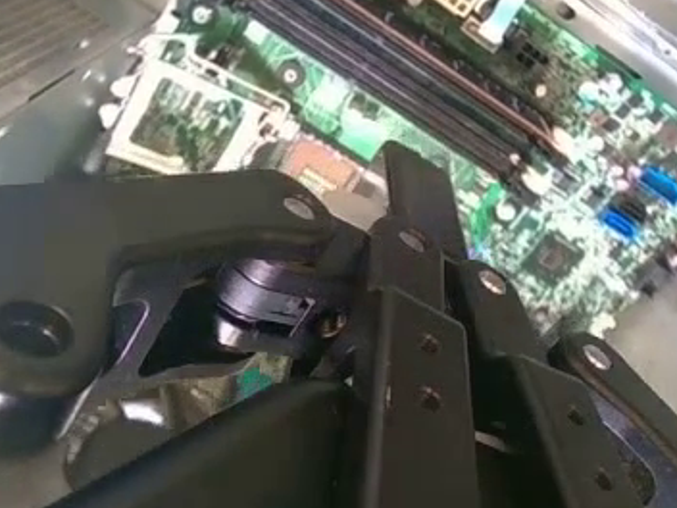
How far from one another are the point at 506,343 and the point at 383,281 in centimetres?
2.0

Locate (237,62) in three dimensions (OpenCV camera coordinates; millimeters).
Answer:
(-42, -80, 318)

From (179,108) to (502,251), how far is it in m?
0.159

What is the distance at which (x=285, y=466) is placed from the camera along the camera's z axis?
0.076 metres

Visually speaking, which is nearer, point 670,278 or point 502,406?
point 502,406

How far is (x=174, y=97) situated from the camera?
12.94 inches

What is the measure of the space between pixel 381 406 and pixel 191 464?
20 mm

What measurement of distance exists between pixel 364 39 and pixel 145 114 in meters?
0.102

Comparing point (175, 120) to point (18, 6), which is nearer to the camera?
point (18, 6)

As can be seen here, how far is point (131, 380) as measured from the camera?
0.316ft

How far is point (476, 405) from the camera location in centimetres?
10.3

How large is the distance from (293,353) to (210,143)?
0.778 feet

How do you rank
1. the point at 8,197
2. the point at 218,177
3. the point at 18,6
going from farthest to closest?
1. the point at 18,6
2. the point at 218,177
3. the point at 8,197

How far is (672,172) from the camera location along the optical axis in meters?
0.325

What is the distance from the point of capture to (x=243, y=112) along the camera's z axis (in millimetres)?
324

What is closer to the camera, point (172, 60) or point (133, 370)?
point (133, 370)

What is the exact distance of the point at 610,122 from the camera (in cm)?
31.7

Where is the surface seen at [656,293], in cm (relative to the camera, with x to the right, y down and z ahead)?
(14.9, 1.8, 34.8)

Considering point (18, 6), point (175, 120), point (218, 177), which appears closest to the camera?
point (218, 177)

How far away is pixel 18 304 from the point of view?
2.89 inches

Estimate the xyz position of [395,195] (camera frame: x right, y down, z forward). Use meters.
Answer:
(0.010, -0.011, 0.139)

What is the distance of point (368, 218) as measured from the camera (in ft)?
0.434

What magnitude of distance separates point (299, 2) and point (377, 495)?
0.262 metres
